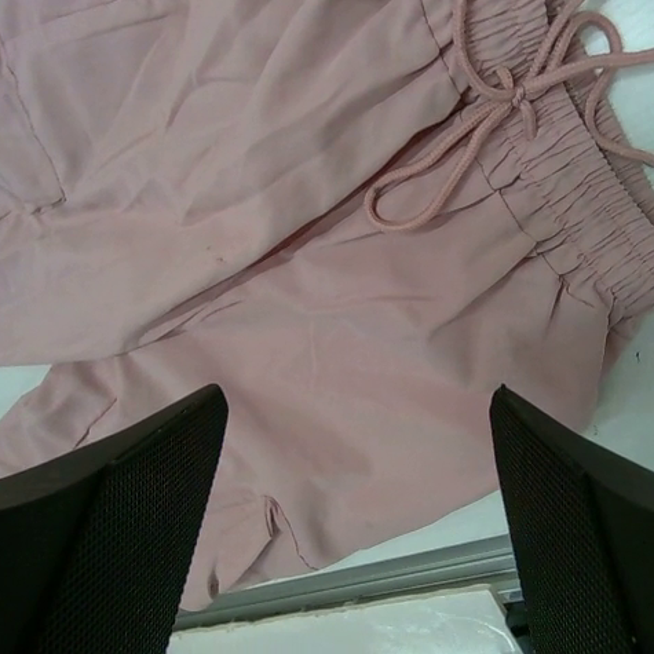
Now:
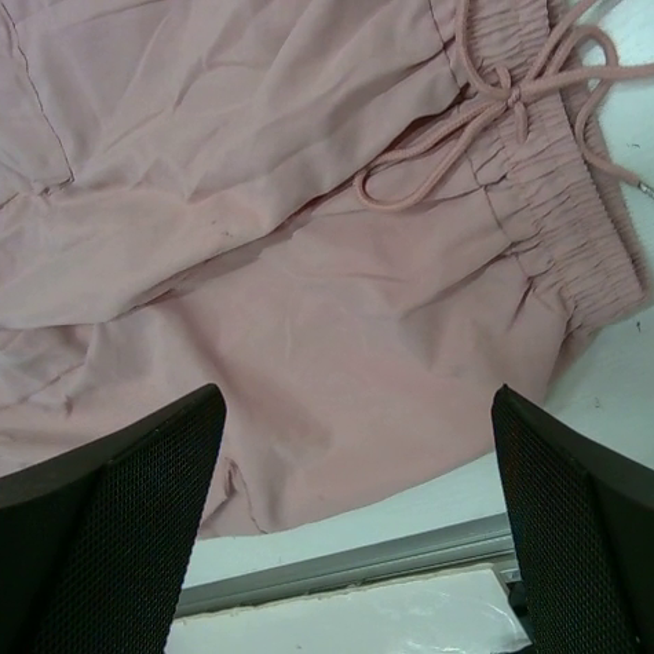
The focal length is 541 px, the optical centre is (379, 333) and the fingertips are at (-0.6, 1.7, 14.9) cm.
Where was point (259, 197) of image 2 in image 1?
[253, 218]
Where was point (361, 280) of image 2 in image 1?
[382, 303]
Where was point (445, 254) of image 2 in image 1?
[467, 264]
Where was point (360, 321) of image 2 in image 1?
[385, 345]
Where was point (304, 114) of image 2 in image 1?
[298, 129]
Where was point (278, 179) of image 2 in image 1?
[273, 198]
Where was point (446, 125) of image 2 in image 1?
[452, 135]
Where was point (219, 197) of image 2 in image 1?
[213, 220]
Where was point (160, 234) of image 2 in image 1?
[158, 260]
